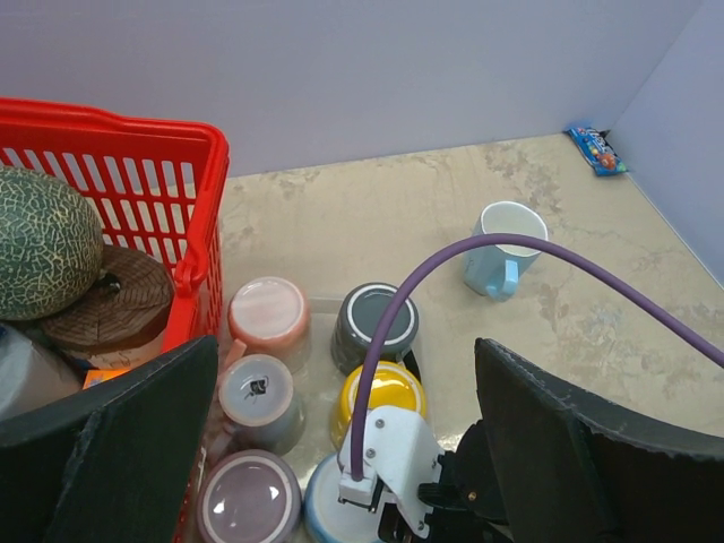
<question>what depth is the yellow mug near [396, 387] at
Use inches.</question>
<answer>16.6 inches.</answer>
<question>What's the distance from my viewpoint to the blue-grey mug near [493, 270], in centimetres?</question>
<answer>53.1 centimetres.</answer>
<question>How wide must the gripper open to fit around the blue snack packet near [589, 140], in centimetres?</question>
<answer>4.9 centimetres.</answer>
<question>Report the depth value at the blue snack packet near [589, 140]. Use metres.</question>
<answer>0.782 metres.</answer>
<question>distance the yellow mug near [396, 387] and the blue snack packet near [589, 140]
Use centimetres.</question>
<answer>62.2 centimetres.</answer>
